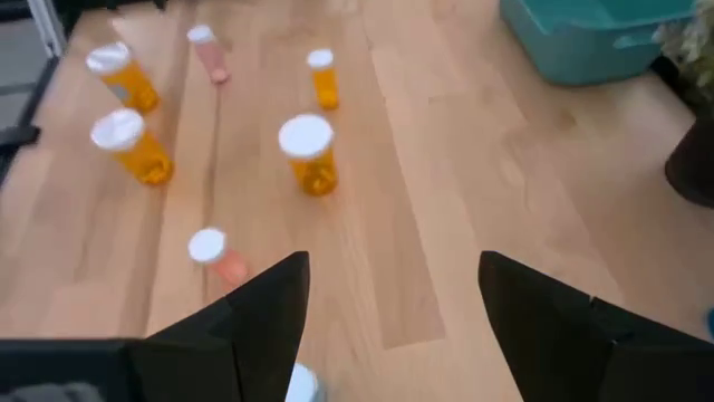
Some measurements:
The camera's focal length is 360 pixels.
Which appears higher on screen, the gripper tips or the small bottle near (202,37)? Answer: the small bottle near (202,37)
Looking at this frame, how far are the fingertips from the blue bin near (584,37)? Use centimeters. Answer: 35.2
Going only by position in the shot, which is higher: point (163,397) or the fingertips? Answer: the fingertips
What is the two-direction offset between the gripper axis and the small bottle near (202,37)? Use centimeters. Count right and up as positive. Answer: (-18.5, 8.7)
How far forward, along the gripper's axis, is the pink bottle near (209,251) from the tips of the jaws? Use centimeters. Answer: 13.0
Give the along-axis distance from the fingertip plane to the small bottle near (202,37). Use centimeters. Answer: 34.0
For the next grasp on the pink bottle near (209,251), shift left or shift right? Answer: left
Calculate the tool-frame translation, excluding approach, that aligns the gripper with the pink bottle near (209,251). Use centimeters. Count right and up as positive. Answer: (-11.7, -6.6)
